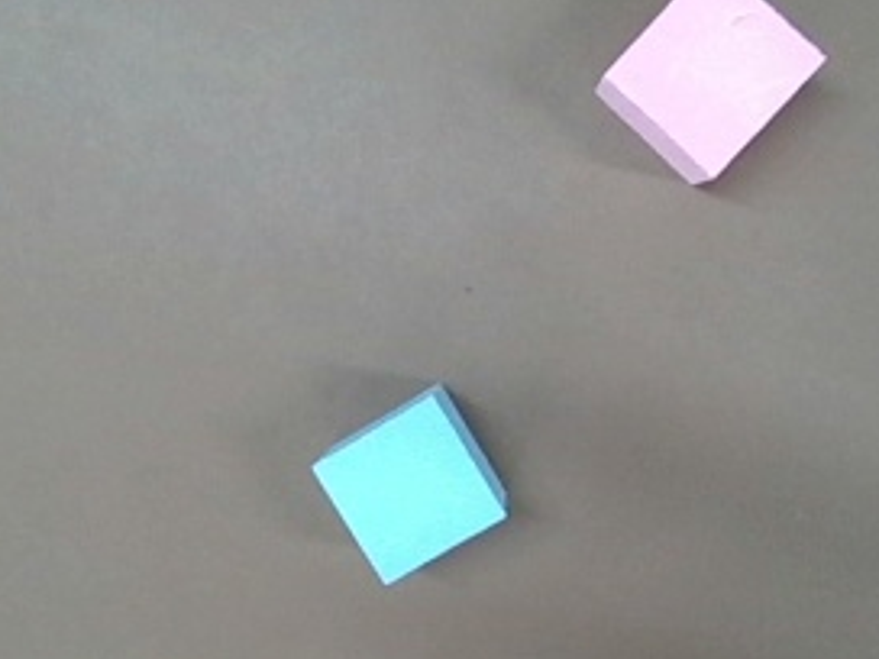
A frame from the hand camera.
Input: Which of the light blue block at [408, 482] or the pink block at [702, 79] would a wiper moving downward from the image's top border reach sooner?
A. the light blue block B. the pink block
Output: B
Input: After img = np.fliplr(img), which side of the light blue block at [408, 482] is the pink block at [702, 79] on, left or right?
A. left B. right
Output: A
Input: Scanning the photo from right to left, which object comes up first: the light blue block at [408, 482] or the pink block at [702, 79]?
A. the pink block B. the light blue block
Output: A
